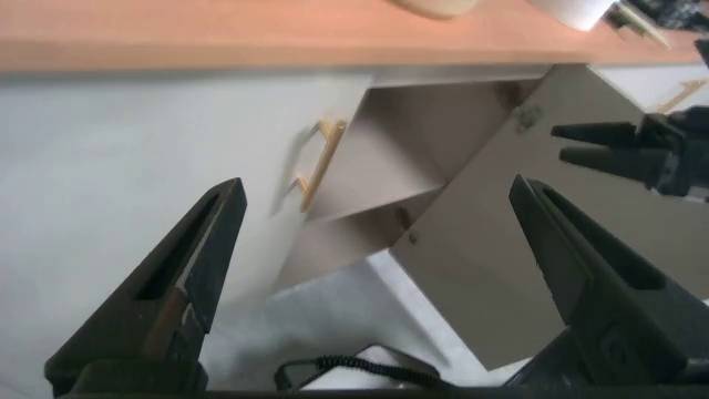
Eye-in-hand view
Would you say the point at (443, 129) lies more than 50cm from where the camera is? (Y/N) Y
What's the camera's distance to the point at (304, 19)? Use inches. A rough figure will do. 9in
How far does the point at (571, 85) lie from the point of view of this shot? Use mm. 543mm
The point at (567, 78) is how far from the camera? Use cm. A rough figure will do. 54cm
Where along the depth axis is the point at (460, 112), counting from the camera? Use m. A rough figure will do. 0.72m
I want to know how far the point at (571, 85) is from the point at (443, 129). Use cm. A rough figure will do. 26cm
